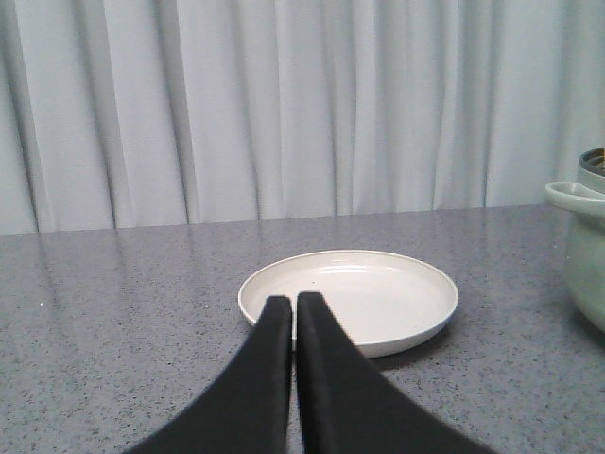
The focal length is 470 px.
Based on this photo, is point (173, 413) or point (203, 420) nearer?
point (203, 420)

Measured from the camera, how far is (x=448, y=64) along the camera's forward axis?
0.701 meters

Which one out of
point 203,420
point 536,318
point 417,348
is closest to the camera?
point 203,420

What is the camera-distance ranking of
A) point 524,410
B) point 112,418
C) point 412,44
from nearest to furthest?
point 524,410 < point 112,418 < point 412,44

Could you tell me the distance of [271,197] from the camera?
78.3 centimetres

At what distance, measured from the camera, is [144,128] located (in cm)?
74.5

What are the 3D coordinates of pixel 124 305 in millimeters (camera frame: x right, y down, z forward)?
(-173, 105, 497)

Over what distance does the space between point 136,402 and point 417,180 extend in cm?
56.8

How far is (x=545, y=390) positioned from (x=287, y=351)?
0.302 meters

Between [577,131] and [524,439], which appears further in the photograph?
[577,131]

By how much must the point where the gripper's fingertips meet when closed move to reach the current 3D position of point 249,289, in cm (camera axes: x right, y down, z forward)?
(-3.9, 5.2, 33.4)

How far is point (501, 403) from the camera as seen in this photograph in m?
0.308

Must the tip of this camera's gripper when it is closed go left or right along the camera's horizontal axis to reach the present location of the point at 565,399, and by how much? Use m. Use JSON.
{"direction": "right", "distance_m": 0.181}

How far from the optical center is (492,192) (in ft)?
2.508

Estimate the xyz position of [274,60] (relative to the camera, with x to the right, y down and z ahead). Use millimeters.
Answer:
(-22, -225, 725)

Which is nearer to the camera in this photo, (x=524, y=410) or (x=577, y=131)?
(x=524, y=410)

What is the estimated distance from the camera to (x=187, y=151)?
0.771 meters

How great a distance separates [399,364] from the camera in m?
0.355

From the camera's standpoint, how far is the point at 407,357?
0.364 meters

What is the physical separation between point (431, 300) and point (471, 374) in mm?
95

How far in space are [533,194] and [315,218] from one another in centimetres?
35.3

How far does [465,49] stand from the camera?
70.8cm

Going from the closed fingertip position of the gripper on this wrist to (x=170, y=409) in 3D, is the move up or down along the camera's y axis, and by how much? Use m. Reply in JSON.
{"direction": "down", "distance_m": 0.111}

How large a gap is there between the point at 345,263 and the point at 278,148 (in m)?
0.304

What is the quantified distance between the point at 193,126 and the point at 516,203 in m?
0.536

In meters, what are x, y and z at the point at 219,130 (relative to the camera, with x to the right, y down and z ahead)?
(-0.110, -0.121, 0.747)

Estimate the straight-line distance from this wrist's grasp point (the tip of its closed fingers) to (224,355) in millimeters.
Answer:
286
